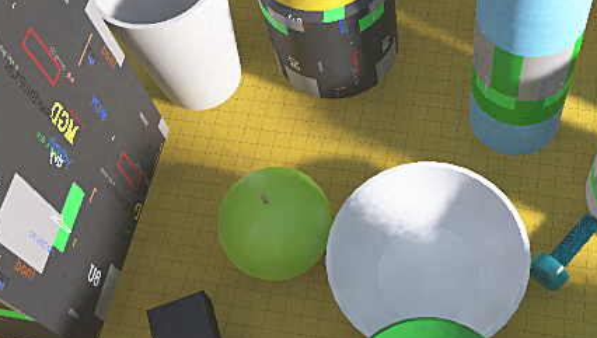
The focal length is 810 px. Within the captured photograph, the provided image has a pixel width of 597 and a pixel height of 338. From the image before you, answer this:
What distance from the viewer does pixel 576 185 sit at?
50.2cm

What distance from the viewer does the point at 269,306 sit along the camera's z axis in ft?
1.641

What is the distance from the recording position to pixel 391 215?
1.640 ft

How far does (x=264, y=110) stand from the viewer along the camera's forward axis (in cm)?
56.2

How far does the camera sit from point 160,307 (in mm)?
488

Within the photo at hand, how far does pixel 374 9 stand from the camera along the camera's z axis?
0.482 meters

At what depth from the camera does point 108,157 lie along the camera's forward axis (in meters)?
0.486

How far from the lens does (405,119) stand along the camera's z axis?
1.778 ft
